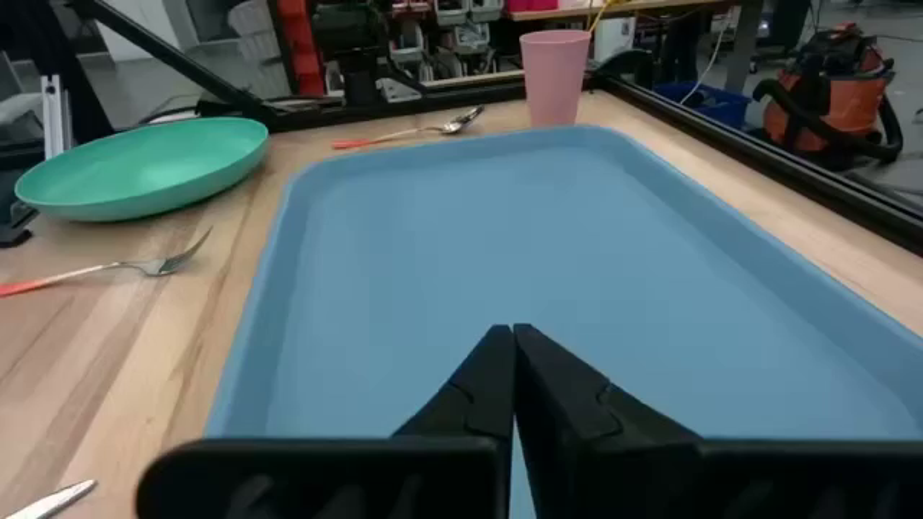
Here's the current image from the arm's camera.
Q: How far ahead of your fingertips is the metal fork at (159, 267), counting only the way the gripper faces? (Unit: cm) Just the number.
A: 26.7
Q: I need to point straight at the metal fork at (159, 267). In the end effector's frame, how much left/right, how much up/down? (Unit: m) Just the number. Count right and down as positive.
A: [-0.267, 0.084]
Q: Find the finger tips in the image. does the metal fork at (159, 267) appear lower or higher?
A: higher
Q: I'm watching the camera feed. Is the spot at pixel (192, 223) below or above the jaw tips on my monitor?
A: above
